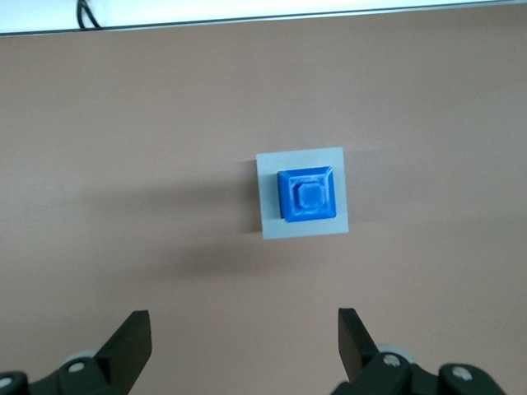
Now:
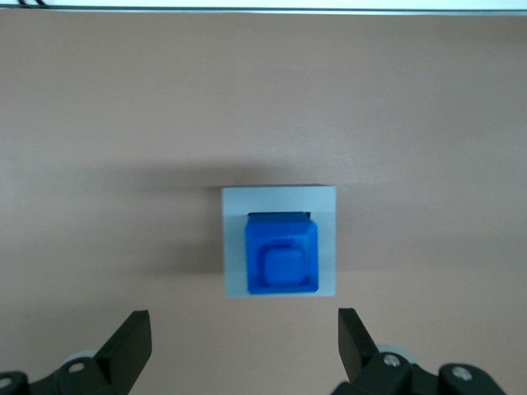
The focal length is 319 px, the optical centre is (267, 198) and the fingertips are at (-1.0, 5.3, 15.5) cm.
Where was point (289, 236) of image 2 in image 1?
[311, 176]
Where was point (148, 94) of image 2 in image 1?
[185, 92]
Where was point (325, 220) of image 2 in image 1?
[337, 173]
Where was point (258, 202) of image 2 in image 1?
[284, 162]
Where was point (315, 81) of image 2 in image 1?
[319, 70]
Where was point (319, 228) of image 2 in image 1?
[333, 178]
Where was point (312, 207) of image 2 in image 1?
[326, 163]
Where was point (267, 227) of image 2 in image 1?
[294, 174]
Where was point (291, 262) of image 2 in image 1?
[315, 194]
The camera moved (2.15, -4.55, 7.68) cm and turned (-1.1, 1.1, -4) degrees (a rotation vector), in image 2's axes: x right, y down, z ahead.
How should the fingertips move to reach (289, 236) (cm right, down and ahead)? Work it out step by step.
In image 1: (311, 176)
Lens distortion: small
Without the rotation = (311, 176) rotated by (1.1, -1.1, 4) degrees = (306, 173)
Disparity in y = 173 - 236 = -63 px
Pixels from centre = 173 - 198 = -25 px
Depth = (focal length · move down - pixels from centre · move ahead) / disparity = (319 · (-4.55) - (-25) · 7.68) / (-63) = (-1451.45 - (-192)) / (-63) = -1259.45 / (-63) = 20.0 cm
Right of the camera = (x - centre x) · depth / focal length = (289 - 267) · 20.0 / 319 = 1.4 cm
Down from the camera = (y - centre y) · depth / focal length = (236 - 198) · 20.0 / 319 = 2.4 cm
From the fingertips = (right, down, depth) - fingertips = (1.4, 2.4, 20.0) - (-1.0, 5.3, 15.5) = (2.4, -2.9, 4.5) cm
If I closed now, would that point be between the fingertips? no
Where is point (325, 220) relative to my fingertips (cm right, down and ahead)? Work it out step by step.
In image 1: (337, 173)
Lens distortion: small
Without the rotation = (337, 173) rotated by (1.1, -1.1, 4) degrees = (332, 172)
Disparity in y = 172 - 220 = -48 px
Pixels from centre = 172 - 198 = -26 px
Depth = (focal length · move down - pixels from centre · move ahead) / disparity = (319 · (-4.55) - (-26) · 7.68) / (-48) = (-1451.45 - (-199.68)) / (-48) = -1251.77 / (-48) = 26.1 cm
Right of the camera = (x - centre x) · depth / focal length = (325 - 267) · 26.1 / 319 = 4.7 cm
Down from the camera = (y - centre y) · depth / focal length = (220 - 198) · 26.1 / 319 = 1.8 cm
From the fingertips = (right, down, depth) - fingertips = (4.7, 1.8, 26.1) - (-1.0, 5.3, 15.5) = (5.7, -3.5, 10.6) cm
If I closed now, would that point be between the fingertips? no
